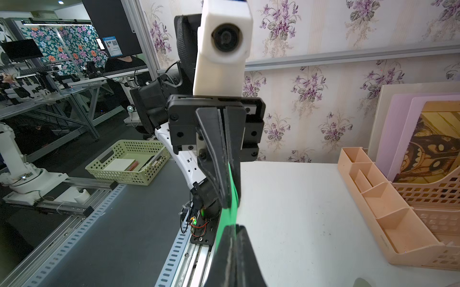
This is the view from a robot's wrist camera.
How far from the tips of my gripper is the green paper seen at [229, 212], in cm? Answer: 1.6 cm.
